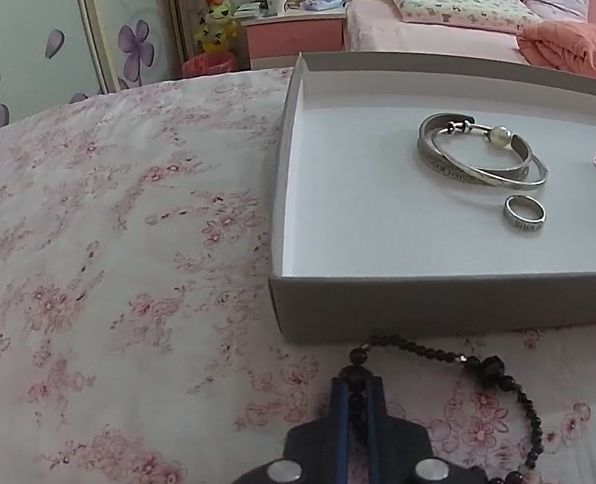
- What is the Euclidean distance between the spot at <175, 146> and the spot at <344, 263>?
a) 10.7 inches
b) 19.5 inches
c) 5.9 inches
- c
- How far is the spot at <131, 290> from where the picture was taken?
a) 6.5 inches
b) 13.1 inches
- a
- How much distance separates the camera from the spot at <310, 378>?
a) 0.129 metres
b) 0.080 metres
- a
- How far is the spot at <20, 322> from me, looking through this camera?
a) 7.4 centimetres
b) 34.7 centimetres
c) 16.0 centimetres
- c
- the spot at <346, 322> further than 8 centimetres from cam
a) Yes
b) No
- a
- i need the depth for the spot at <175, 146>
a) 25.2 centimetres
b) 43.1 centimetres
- a
